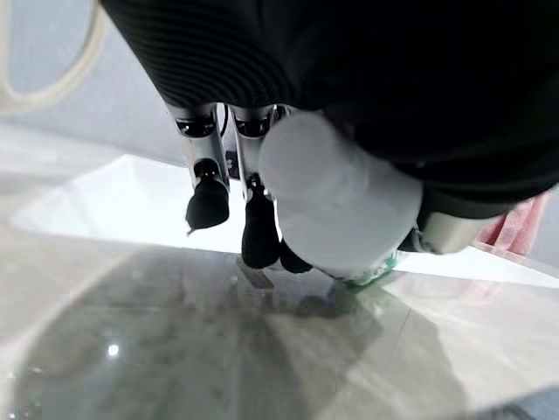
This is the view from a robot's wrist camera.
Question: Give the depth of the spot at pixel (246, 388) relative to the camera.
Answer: 0.101 metres

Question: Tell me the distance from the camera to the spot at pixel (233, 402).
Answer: 0.102 metres

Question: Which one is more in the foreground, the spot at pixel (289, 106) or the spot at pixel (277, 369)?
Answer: the spot at pixel (289, 106)

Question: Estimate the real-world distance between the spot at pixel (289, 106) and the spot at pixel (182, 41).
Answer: 0.031 metres

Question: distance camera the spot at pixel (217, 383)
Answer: 0.108 metres

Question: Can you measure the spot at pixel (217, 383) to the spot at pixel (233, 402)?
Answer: 0.011 metres

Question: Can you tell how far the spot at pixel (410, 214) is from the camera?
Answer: 0.082 metres

